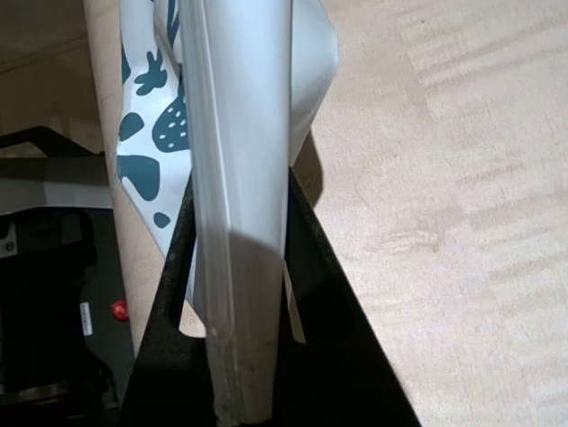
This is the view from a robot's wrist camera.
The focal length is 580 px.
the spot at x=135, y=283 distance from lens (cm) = 23
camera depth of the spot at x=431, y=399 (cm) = 20
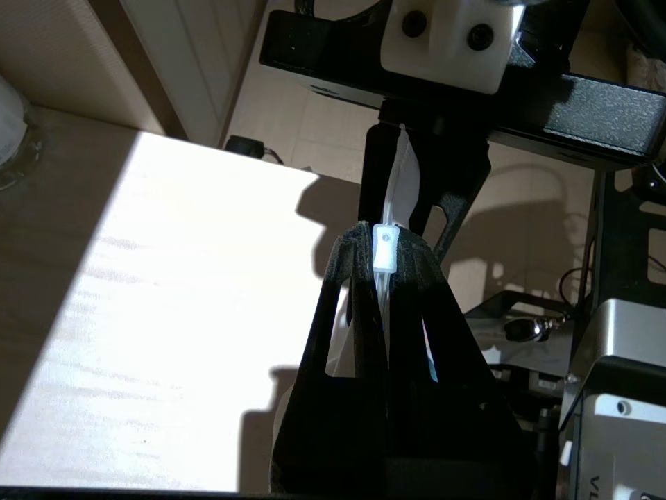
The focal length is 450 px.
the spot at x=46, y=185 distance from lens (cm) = 28
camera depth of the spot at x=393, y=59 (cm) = 12
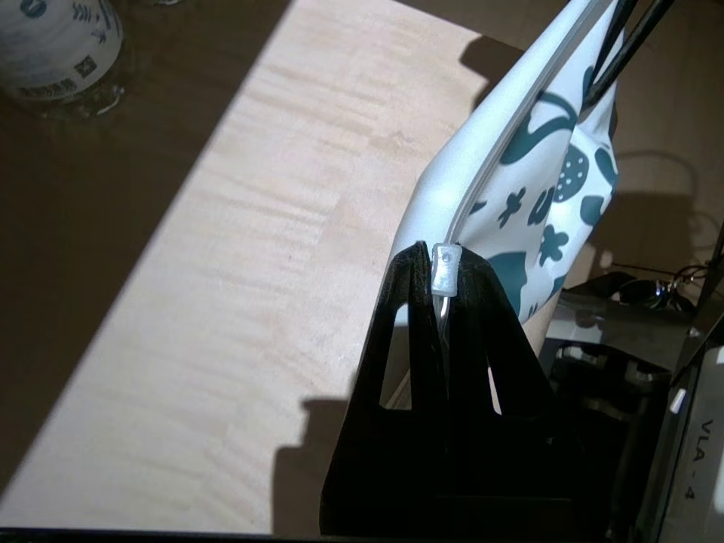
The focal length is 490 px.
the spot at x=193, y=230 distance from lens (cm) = 27
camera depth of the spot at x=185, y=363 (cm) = 25
